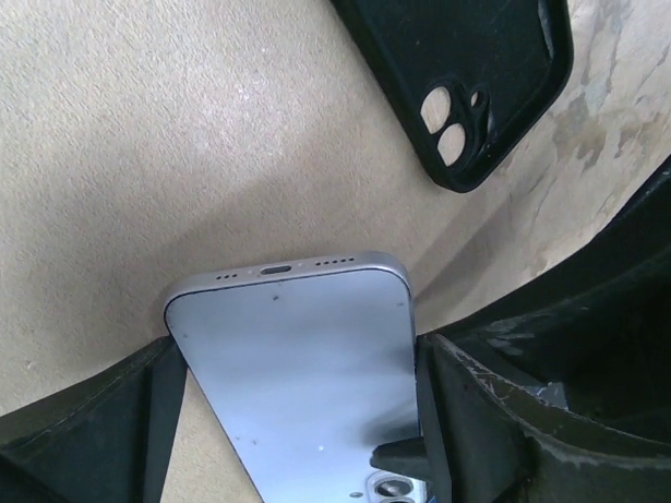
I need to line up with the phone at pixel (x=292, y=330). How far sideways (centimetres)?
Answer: Left by 0.2 centimeters
